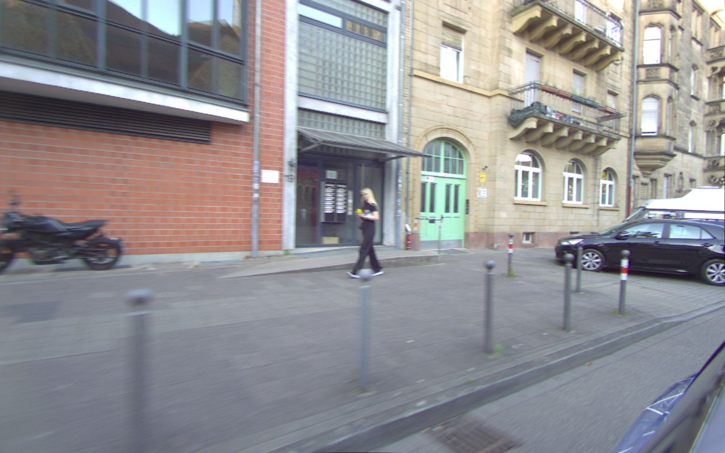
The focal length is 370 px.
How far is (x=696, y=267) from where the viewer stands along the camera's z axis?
901 cm

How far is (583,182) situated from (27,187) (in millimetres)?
19063

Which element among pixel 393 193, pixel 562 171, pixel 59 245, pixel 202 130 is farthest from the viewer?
pixel 562 171

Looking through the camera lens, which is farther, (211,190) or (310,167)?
(310,167)

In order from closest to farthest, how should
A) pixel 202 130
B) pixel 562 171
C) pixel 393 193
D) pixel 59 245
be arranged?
pixel 59 245
pixel 202 130
pixel 393 193
pixel 562 171

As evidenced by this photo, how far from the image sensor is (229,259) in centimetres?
848

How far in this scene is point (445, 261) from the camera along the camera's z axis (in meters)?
9.69

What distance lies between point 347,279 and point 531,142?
34.9 feet

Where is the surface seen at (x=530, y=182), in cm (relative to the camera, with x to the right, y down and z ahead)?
(676, -151, 1467)

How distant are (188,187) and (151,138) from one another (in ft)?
3.84

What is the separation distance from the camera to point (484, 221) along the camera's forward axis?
13512mm

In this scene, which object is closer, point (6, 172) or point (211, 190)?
point (6, 172)

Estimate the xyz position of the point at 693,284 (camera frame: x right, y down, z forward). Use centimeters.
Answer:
(756, 134, 843)

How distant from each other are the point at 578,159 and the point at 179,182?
16.0m

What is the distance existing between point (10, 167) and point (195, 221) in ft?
10.5

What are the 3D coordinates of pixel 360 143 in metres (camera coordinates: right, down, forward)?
(0.06, -1.79, 8.83)

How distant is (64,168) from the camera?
706cm

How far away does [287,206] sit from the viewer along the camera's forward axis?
9.48 metres

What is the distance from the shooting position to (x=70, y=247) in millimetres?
6461

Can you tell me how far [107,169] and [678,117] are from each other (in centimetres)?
2955

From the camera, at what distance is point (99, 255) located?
6674 millimetres

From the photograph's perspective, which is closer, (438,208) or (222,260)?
(222,260)

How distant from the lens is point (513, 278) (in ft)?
25.9
